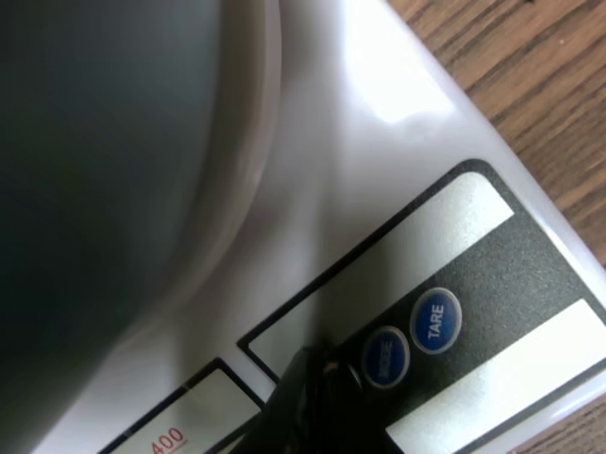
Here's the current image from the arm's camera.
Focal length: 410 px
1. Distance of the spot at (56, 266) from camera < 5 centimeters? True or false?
false
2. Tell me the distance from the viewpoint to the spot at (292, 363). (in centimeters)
8.6 centimeters
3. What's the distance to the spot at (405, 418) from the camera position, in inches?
3.8 inches
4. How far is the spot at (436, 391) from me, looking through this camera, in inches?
3.7 inches
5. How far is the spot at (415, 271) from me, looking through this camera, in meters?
0.088 meters
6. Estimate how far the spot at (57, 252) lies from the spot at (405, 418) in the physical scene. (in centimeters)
9.2 centimeters
